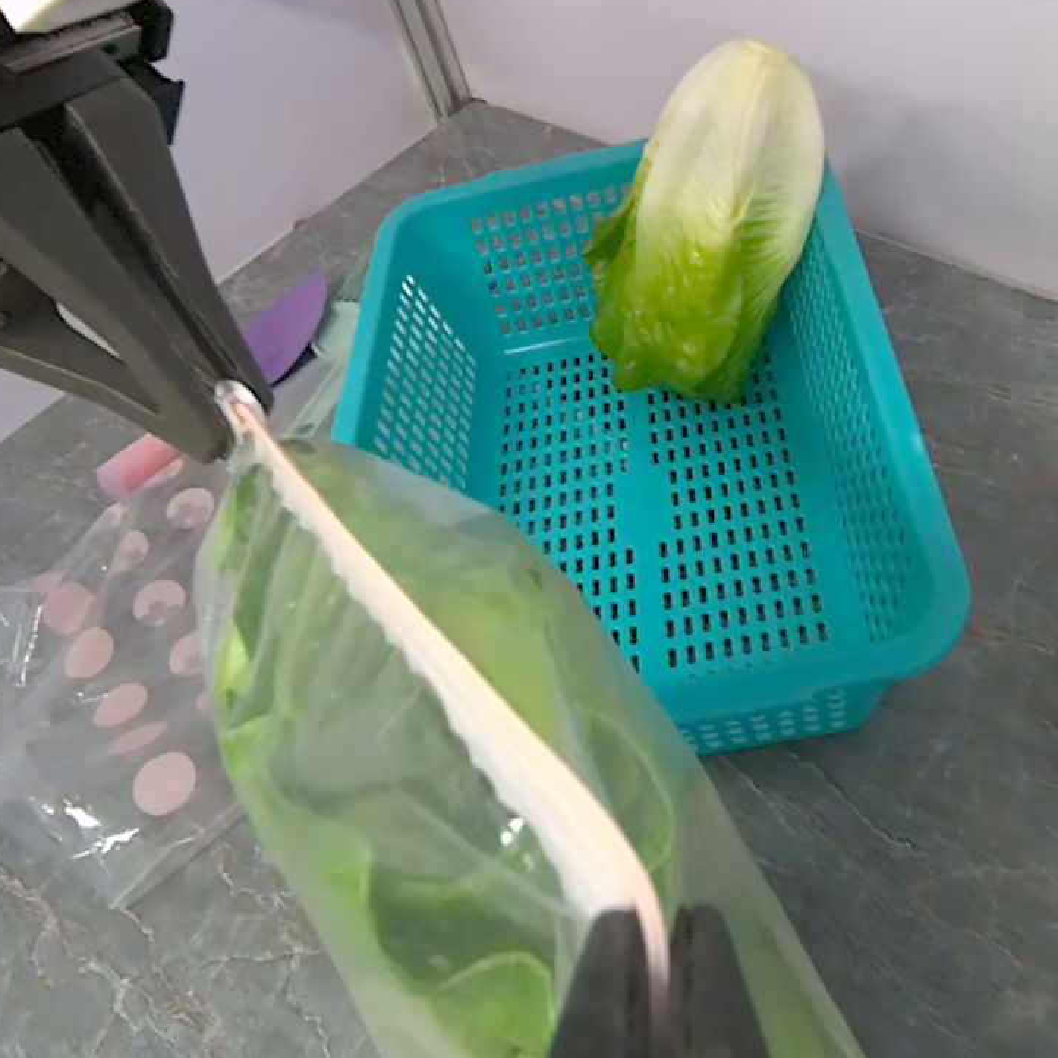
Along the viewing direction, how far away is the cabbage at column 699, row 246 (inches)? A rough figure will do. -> 20 in
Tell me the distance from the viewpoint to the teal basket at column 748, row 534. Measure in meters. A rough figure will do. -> 0.52 m
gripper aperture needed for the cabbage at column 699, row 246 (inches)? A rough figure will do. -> 4 in
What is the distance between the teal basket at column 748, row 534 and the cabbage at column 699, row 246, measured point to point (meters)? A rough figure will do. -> 0.14 m
